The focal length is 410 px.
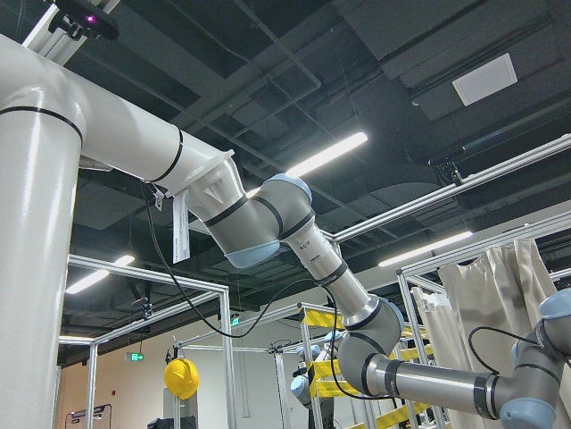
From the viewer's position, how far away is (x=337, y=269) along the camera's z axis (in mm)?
1002

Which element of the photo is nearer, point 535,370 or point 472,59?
point 535,370

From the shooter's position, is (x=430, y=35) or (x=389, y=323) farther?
(x=430, y=35)

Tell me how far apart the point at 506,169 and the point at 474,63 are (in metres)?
3.061

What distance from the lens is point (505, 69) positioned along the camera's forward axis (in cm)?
392.1

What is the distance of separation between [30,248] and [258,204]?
471 mm

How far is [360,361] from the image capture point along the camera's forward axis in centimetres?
95.4

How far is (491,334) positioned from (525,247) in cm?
39.8

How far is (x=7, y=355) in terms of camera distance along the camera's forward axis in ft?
1.452

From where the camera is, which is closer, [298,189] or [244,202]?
[244,202]

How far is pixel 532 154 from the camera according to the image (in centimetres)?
126.1

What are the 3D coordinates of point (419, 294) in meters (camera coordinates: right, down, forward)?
(0.709, 0.433, 2.195)

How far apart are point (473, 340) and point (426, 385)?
1139mm

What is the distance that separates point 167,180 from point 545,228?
1.637m

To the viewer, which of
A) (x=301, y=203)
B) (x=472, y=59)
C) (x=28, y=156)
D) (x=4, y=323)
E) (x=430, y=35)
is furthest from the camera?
(x=472, y=59)

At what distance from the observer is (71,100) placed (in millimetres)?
624

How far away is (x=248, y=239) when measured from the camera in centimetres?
86.1

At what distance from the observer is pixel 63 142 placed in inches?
23.29

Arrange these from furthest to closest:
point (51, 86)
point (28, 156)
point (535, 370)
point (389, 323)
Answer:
point (389, 323) > point (535, 370) > point (51, 86) > point (28, 156)

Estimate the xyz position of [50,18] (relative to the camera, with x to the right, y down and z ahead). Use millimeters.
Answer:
(-357, -294, 621)

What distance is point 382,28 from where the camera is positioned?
9.733ft

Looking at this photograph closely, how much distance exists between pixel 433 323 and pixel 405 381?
1438mm

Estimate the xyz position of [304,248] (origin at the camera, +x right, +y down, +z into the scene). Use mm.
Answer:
(43, 83, 979)
